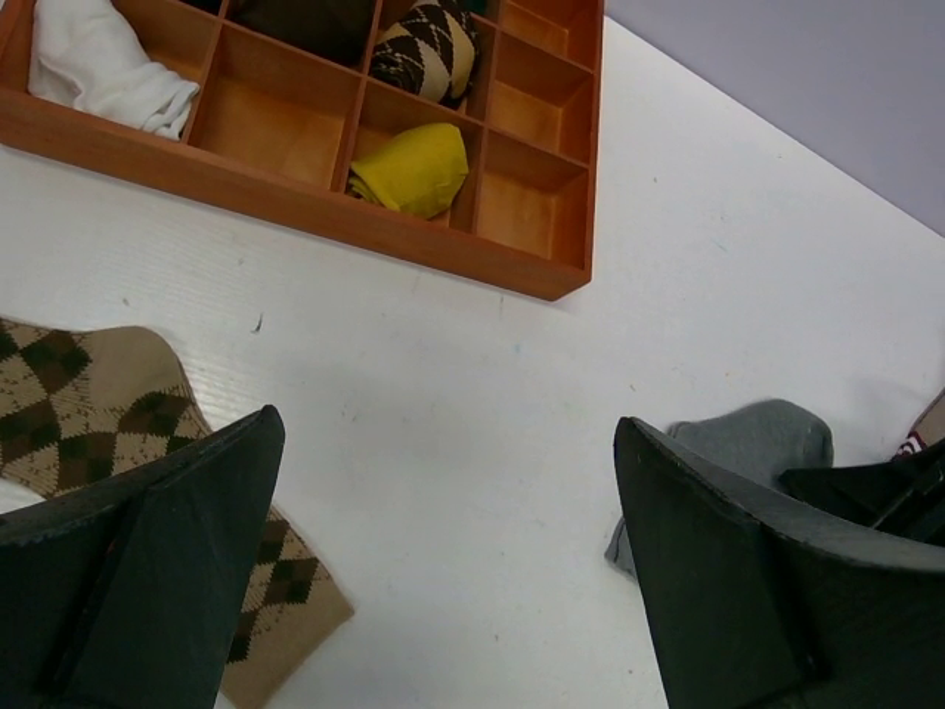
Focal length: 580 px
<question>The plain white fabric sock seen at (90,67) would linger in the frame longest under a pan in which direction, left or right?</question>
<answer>Left</answer>
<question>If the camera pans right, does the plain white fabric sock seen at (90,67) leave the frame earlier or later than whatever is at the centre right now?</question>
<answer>Earlier</answer>
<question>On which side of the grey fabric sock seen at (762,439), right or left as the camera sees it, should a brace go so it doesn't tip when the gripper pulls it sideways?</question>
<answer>Left</answer>
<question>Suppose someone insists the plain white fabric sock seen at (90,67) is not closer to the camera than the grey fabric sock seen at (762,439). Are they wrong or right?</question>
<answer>Wrong</answer>
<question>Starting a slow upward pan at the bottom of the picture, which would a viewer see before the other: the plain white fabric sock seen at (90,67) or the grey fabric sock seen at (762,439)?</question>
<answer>The grey fabric sock</answer>
